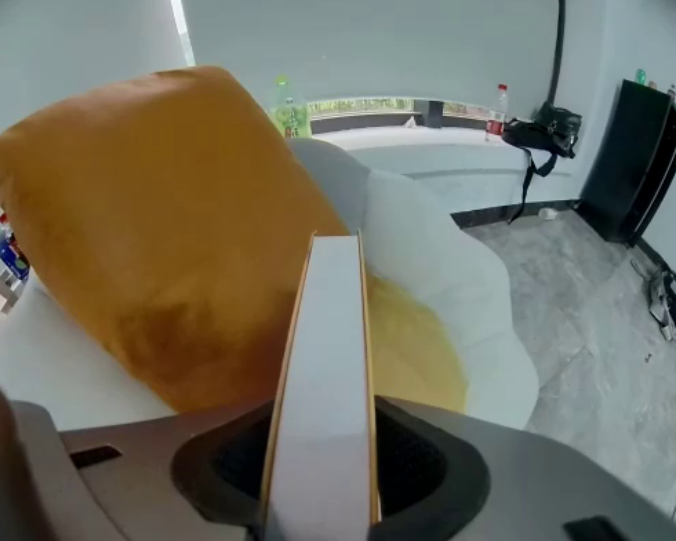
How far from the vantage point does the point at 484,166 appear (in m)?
0.68

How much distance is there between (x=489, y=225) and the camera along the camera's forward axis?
2.976ft

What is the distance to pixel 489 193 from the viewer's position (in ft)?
2.57

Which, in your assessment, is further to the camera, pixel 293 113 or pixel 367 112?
pixel 367 112

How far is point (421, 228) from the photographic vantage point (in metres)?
0.41

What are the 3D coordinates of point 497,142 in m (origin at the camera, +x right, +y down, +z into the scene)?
(0.610, -0.508, 0.646)

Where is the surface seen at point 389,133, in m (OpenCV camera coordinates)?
(0.183, -0.491, 0.681)

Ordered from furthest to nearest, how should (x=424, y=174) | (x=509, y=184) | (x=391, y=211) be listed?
(x=509, y=184), (x=424, y=174), (x=391, y=211)

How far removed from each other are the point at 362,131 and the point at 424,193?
0.43m

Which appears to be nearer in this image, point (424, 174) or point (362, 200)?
point (362, 200)

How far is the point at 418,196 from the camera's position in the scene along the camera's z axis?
0.45 meters

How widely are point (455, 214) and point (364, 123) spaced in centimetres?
51.8

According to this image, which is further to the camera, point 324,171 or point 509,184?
point 509,184

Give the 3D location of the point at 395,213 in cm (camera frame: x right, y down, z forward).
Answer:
(11.8, -12.0, 42.5)

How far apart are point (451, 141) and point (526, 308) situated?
0.62 metres

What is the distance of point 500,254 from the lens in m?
0.76

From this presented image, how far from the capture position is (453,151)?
61.0 centimetres

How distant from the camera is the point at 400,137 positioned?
0.63m

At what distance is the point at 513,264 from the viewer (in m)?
0.72

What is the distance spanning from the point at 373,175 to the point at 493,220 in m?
0.81

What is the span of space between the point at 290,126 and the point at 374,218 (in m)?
0.32

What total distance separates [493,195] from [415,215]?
0.68 metres

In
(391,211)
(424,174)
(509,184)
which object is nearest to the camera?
(391,211)
